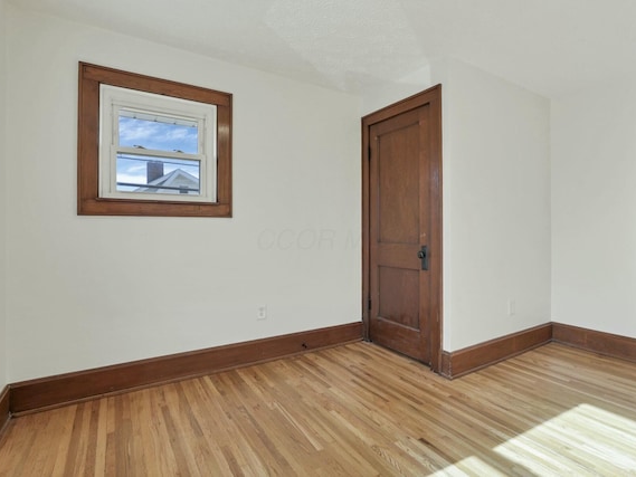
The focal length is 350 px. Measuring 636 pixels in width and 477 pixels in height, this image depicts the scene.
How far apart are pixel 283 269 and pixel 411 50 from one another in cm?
208

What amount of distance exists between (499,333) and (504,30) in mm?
2404

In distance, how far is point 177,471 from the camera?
168 cm

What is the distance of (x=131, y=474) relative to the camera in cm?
167

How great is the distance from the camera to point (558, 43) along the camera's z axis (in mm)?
2493

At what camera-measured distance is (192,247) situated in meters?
2.79

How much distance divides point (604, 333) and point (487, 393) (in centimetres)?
170

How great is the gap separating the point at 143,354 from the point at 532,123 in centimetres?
404

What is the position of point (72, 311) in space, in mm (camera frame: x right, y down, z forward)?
(-1635, 484, 2375)

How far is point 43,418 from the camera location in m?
2.17

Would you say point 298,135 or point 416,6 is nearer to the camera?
point 416,6

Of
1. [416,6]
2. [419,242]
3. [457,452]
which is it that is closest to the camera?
[457,452]

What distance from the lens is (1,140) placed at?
2115 millimetres

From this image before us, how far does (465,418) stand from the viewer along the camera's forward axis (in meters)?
2.10

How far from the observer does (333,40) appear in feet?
8.35

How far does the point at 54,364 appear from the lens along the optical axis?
232cm

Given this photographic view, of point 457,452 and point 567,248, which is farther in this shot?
point 567,248

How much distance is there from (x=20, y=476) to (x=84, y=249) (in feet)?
4.22

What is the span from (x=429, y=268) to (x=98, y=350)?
2.55 metres

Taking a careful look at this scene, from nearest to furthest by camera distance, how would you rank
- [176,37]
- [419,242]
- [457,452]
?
[457,452], [176,37], [419,242]

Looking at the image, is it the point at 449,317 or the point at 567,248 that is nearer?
the point at 449,317

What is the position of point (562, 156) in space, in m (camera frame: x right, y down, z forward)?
(2.51, -0.84, 3.52)

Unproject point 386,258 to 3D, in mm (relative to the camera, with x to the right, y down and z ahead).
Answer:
(672, 197, 3414)
